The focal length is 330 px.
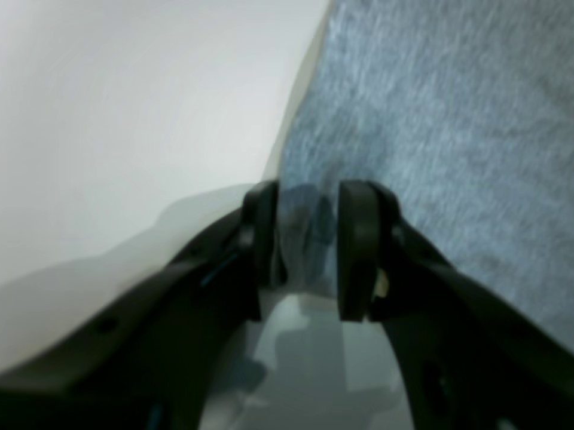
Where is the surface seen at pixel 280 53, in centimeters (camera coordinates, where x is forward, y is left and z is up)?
(11.2, 0.2, 5.5)

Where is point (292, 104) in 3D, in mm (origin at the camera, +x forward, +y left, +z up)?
(112, -2, 38)

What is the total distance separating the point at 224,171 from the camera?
0.368 ft

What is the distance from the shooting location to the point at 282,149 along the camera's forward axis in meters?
0.111

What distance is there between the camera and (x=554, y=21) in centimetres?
13.4

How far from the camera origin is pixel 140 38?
0.099 meters

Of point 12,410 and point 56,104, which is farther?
point 56,104

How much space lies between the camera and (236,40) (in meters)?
0.107

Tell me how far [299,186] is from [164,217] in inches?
1.76

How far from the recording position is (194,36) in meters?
0.103

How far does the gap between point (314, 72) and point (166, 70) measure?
0.047 m

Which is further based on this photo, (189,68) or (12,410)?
(189,68)

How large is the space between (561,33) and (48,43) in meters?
0.196

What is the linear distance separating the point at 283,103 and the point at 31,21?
70mm

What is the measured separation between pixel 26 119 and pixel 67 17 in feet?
0.098

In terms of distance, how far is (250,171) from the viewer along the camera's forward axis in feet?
0.375

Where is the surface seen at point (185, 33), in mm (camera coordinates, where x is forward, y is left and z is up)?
(102, 30, 55)

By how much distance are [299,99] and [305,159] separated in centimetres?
2.1

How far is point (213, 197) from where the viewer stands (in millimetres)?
112

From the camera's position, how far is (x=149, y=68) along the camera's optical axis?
0.330ft
